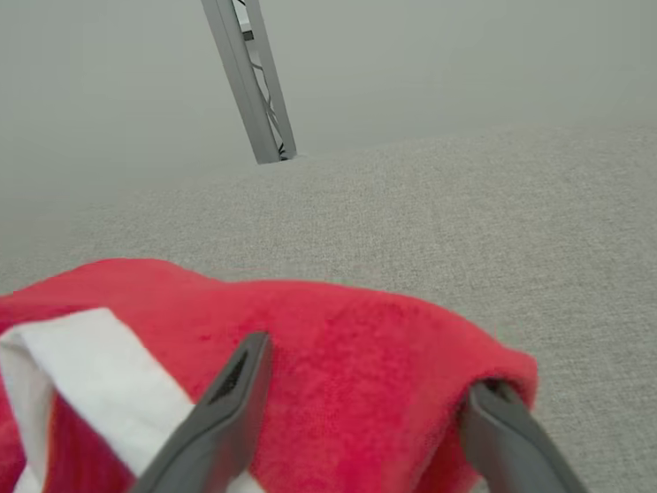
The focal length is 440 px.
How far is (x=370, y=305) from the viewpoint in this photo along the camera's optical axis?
0.378 feet

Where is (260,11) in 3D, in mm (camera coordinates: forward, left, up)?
(603, 86, 298)

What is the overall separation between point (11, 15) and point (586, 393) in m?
0.75

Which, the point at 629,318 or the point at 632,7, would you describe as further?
the point at 632,7

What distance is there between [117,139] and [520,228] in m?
0.63

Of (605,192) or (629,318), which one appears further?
(605,192)

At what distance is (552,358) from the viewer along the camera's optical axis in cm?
17.4

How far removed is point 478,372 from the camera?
85 millimetres

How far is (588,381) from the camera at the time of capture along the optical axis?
0.533ft

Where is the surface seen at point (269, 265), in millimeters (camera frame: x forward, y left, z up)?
(255, 34, -12)

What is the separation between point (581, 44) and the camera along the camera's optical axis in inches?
23.53

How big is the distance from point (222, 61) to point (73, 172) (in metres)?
0.30

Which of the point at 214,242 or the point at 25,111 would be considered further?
the point at 25,111

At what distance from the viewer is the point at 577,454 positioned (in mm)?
141

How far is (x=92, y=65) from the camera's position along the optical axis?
635 millimetres

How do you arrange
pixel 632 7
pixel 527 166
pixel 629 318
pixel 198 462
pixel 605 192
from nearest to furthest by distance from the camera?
1. pixel 198 462
2. pixel 629 318
3. pixel 605 192
4. pixel 527 166
5. pixel 632 7

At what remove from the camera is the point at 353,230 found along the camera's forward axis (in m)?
0.27

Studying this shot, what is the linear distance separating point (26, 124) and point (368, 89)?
1.641 ft

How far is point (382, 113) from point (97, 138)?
1.396ft

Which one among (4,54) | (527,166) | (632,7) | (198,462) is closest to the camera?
(198,462)

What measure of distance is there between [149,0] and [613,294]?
2.044 ft

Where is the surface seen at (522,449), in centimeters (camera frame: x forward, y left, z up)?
(6.7, -3.2, -3.3)

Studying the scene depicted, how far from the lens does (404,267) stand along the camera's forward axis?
0.769ft
